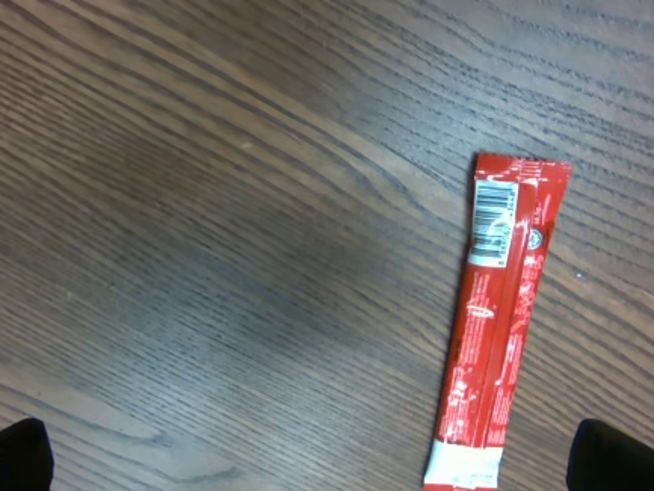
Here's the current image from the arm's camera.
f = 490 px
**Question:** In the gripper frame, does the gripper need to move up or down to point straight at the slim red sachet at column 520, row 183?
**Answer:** up

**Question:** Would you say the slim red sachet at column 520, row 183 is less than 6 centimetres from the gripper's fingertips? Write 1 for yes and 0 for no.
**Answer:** 0

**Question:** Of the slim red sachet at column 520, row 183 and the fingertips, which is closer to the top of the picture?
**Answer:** the slim red sachet at column 520, row 183

